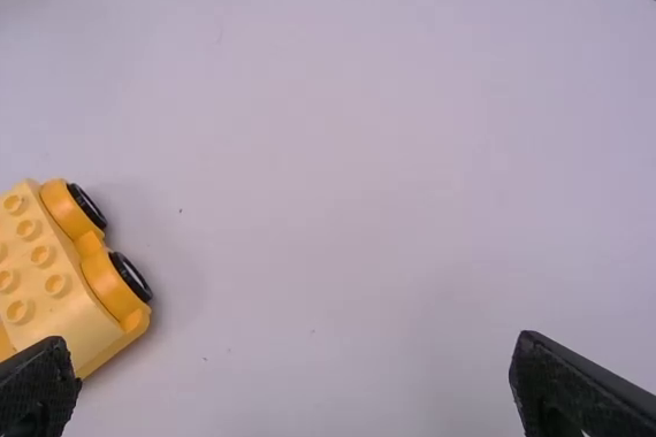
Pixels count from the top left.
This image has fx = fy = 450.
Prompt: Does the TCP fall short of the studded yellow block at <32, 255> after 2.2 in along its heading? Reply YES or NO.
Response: YES.

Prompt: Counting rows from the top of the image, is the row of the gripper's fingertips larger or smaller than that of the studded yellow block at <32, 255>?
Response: Larger.

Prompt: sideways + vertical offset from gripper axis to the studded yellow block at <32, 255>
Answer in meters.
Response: Left by 0.105 m, then down by 0.028 m.

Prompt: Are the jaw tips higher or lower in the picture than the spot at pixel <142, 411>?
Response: Higher.

